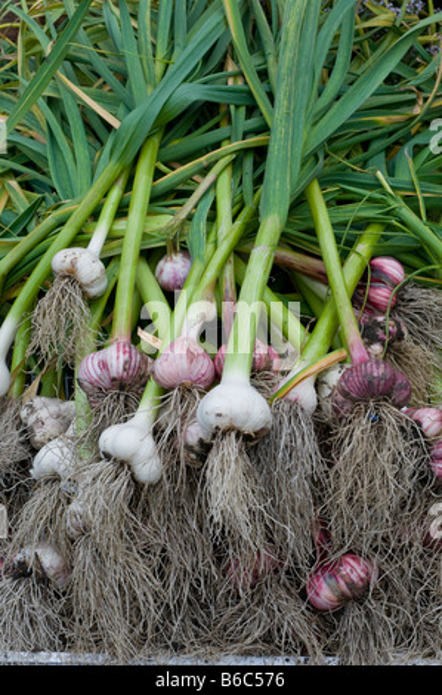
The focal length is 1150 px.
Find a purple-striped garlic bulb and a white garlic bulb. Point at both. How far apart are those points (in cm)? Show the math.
Purple-striped garlic bulb: at (187, 354), depth: about 81.2 cm
White garlic bulb: at (46, 419), depth: about 88.9 cm
Offset in the image plane: about 12.2 cm
Depth offset = 88.9 - 81.2 = 7.7 cm
Straight-line distance = sqrt(offset in the image plane^2 + depth offset^2) = sqrt(12.2^2 + 7.7^2) = 14.4 cm
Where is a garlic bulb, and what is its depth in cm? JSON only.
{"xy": [234, 408], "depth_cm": 76.8}
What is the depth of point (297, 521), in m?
0.802
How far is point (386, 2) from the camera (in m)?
1.070
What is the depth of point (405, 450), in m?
0.812
